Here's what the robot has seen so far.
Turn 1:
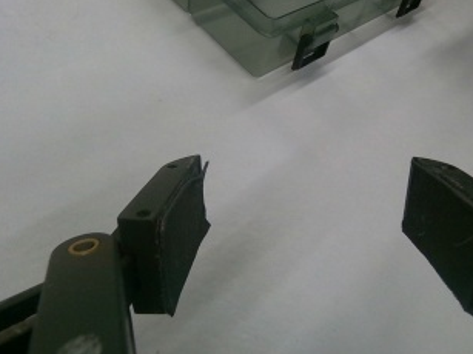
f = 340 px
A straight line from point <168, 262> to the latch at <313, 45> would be 153 mm long.
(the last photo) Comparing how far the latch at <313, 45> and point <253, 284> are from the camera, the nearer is point <253, 284>.
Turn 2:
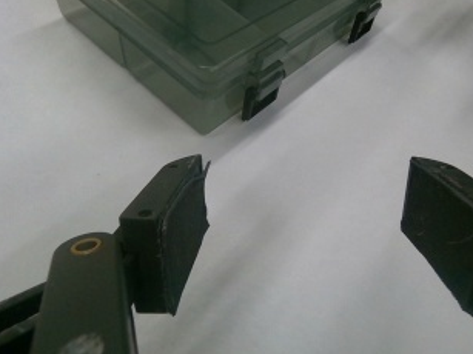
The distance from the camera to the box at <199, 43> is 212 mm.
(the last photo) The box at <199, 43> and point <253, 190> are 103 mm apart.
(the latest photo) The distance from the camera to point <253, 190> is 173 mm.
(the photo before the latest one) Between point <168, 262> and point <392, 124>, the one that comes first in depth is point <168, 262>.
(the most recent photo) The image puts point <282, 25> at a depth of 169 mm.
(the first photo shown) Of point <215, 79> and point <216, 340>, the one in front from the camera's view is point <216, 340>.
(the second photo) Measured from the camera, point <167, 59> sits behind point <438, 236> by 75 mm.
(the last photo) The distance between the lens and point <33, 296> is 70 mm.
